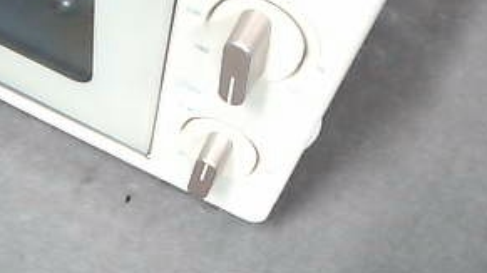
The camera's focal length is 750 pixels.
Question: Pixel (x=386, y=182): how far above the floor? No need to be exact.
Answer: around 0 inches

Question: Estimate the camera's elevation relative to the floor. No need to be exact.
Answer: around 14 inches

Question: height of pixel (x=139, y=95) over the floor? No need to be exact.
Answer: around 3 inches

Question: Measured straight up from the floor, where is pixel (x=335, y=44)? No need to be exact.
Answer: around 7 inches

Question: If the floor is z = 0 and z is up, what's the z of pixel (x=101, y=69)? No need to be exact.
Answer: around 3 inches

